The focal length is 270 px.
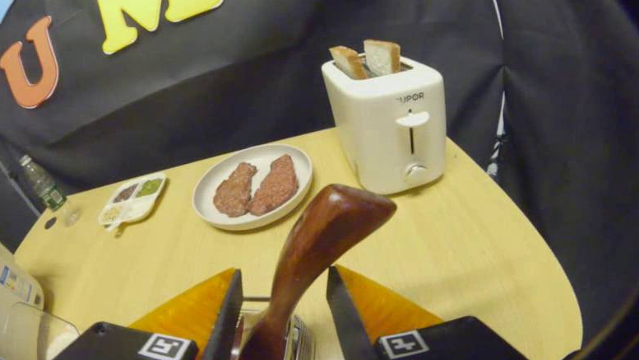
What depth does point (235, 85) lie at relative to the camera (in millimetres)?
589

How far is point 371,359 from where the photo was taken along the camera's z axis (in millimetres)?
68

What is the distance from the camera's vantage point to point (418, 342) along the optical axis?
68 mm

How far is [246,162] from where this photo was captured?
0.482 meters

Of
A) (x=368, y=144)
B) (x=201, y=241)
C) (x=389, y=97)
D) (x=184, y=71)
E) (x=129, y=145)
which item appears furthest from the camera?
(x=129, y=145)

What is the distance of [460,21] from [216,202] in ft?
2.600

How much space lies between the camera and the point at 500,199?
0.284 meters

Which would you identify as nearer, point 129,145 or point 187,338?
point 187,338

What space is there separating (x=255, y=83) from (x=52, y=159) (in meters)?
0.775

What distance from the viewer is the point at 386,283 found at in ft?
0.794

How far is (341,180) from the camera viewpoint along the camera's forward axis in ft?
1.319

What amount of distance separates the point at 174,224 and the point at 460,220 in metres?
0.422

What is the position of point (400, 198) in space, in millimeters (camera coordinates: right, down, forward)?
(108, 27, 339)

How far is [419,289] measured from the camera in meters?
0.226

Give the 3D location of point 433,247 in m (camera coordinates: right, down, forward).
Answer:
(0.127, 0.083, 0.263)

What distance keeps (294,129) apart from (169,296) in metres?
0.534

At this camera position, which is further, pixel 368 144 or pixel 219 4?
pixel 219 4

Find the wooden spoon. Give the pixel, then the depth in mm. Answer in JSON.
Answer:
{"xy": [315, 254], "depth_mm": 110}
